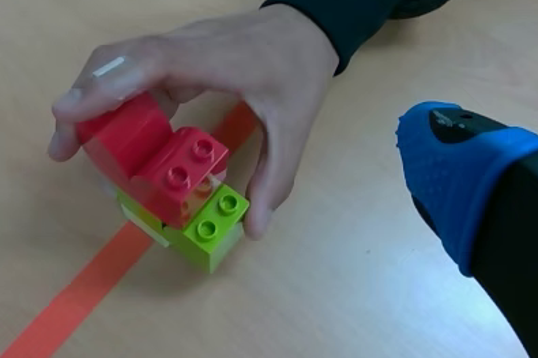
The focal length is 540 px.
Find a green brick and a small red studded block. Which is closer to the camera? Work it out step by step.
Green brick: pixel (213, 233), depth ≈ 24.7 cm
Small red studded block: pixel (173, 185), depth ≈ 22.4 cm
Comparison: 22.4 < 24.7
Answer: small red studded block
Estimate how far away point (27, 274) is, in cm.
29.5
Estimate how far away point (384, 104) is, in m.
0.353
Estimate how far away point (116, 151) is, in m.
0.231
